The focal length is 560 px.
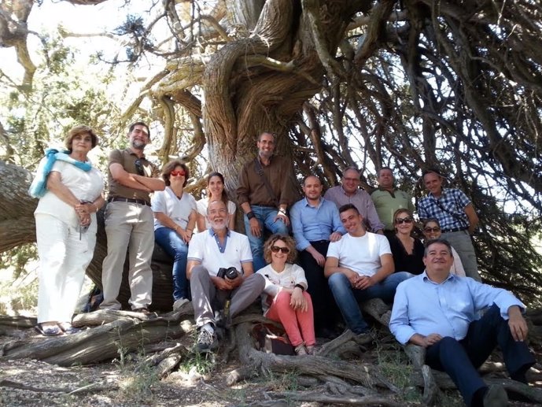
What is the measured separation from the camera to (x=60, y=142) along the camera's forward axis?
756 centimetres

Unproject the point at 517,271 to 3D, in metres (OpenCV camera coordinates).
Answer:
(2.99, 0.83, 6.78)

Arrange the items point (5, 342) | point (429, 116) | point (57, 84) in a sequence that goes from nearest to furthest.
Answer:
point (5, 342) → point (429, 116) → point (57, 84)

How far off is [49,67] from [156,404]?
5.92m

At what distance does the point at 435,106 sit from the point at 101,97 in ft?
15.3

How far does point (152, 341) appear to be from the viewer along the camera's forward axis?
438 centimetres

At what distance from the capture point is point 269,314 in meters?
4.63

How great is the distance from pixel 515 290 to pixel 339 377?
400 cm

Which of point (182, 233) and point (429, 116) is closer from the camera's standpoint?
point (182, 233)

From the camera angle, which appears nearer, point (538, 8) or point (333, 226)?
point (538, 8)

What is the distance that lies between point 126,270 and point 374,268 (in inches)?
90.8

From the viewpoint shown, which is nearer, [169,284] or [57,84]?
[169,284]

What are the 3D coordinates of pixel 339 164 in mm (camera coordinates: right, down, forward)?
(960, -540, 7820)

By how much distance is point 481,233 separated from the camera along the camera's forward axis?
685 centimetres

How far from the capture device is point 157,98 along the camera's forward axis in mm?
7220

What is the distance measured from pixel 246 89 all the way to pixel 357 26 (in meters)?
2.12

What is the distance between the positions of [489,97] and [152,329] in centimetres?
430

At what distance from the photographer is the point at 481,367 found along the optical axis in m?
4.17

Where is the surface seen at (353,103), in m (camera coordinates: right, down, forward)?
(1.11, -1.34, 7.49)

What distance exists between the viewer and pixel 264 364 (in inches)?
156

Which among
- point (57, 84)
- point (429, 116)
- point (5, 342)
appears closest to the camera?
point (5, 342)

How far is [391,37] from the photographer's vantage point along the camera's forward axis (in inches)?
273

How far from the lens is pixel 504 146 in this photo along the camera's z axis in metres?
6.07
